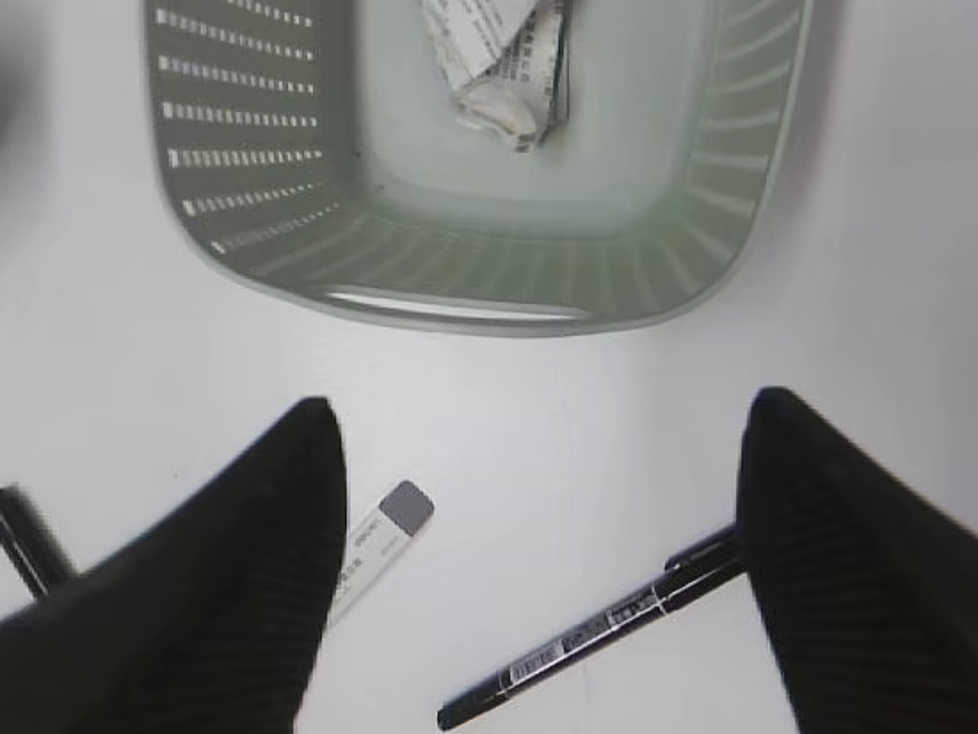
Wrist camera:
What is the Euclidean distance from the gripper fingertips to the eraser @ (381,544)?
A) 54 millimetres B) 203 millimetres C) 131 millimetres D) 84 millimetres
B

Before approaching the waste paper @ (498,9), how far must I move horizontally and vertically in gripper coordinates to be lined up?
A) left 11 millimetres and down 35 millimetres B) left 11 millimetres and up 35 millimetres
B

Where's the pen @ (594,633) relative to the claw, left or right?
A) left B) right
B

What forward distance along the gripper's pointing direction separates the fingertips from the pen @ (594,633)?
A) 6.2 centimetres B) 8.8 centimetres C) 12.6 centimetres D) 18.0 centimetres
C

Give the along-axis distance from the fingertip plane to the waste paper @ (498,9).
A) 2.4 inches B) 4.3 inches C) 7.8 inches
C

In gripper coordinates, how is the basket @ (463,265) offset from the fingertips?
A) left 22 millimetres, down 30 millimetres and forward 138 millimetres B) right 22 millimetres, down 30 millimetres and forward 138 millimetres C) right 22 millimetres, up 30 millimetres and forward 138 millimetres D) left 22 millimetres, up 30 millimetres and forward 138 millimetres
A

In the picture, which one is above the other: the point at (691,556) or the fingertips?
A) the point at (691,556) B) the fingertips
B

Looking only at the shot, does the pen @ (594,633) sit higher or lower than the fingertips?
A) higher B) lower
B

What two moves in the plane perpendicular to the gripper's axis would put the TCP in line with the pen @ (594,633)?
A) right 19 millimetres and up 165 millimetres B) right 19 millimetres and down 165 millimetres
B

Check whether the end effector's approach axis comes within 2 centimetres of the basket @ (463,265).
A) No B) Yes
A

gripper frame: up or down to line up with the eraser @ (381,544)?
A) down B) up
A

